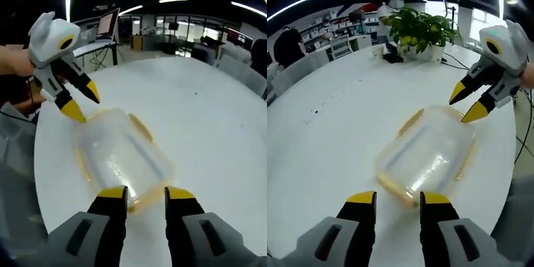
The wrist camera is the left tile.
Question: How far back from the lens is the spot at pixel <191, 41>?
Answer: It's roughly 339.9 cm from the lens.

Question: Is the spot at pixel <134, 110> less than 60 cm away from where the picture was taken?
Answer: Yes.

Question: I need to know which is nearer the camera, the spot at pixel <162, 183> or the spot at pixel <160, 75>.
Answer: Going with the spot at pixel <162, 183>.

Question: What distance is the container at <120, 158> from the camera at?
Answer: 23.4 cm from the camera.

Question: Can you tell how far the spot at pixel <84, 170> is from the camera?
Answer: Maybe 22.0 cm.

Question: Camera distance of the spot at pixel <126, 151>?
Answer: Its depth is about 24.4 cm.

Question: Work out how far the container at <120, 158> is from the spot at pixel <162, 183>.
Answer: About 9.6 cm.

